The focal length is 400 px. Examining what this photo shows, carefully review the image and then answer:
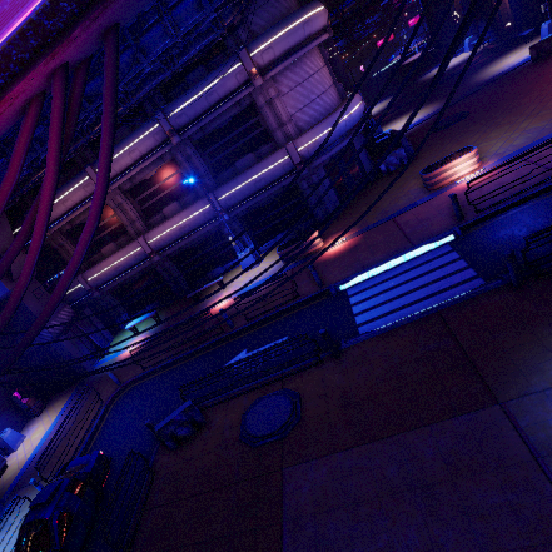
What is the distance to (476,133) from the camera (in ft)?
74.9

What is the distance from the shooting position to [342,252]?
742 inches

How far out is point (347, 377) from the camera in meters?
11.5

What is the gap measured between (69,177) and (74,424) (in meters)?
14.0

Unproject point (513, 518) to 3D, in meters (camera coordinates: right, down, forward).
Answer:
(3.83, 3.98, 6.64)

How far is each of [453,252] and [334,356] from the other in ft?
19.0

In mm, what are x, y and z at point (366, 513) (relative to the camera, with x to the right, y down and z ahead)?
(1761, 4731, 7731)

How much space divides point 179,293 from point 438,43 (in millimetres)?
47425

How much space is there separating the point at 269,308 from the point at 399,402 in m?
8.71

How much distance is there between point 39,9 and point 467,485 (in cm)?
887

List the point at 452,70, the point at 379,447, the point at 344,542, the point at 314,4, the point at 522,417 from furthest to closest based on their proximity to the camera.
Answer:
the point at 452,70
the point at 314,4
the point at 379,447
the point at 522,417
the point at 344,542

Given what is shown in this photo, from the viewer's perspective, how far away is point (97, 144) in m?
22.2

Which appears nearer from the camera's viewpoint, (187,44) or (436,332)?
(436,332)

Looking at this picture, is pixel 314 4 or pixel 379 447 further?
pixel 314 4

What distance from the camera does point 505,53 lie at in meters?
34.1

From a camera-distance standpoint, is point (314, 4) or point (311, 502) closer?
point (311, 502)

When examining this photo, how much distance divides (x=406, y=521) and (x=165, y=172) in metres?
20.6

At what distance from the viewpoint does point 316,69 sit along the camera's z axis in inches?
855

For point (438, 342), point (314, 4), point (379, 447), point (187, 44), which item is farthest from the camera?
point (314, 4)

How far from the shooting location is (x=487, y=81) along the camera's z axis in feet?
97.3

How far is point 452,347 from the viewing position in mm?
10583

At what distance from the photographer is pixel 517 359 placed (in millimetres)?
9356

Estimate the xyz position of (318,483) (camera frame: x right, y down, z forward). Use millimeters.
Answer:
(944, 4742, 8810)
